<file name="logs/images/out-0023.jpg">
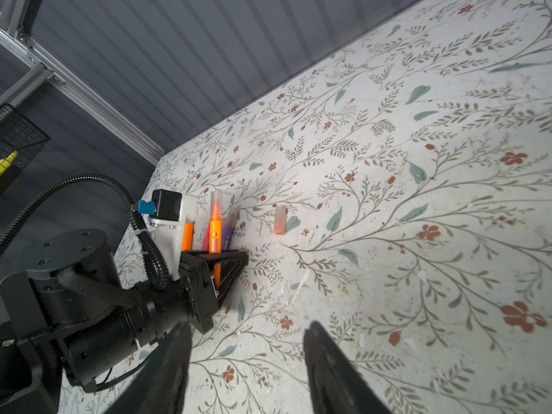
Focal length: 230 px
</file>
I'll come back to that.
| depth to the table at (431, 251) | 22.4 centimetres. |
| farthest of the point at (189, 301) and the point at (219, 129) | The point at (219, 129). |
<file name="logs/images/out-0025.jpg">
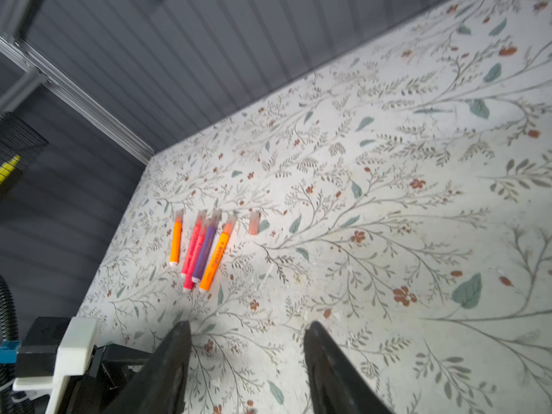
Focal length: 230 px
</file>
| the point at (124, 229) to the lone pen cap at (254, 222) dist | 48.9 centimetres. |
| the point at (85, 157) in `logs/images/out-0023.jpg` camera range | 61.7 centimetres. |
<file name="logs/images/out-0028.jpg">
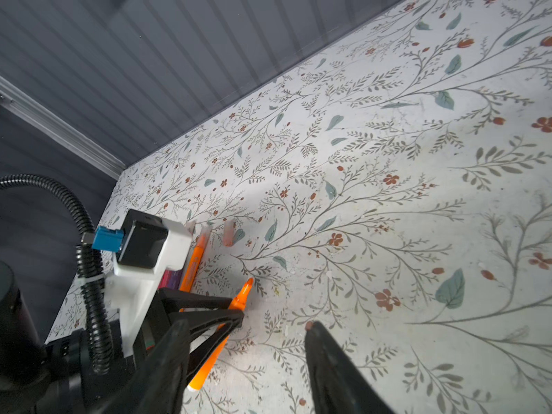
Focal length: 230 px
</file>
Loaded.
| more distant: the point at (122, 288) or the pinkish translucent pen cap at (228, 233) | The pinkish translucent pen cap at (228, 233). |
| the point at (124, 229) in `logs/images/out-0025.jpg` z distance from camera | 64.2 centimetres. |
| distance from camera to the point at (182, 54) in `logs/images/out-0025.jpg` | 55.9 centimetres. |
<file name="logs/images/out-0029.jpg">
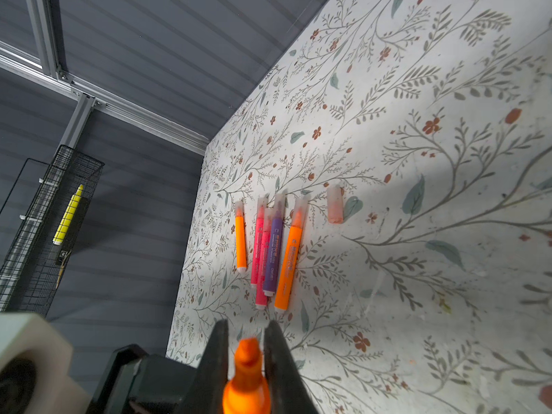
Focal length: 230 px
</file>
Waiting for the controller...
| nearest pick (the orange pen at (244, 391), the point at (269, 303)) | The orange pen at (244, 391). |
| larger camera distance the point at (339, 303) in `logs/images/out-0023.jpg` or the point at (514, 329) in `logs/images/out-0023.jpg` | The point at (339, 303) in `logs/images/out-0023.jpg`. |
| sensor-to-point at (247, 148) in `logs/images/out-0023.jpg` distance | 48.5 centimetres. |
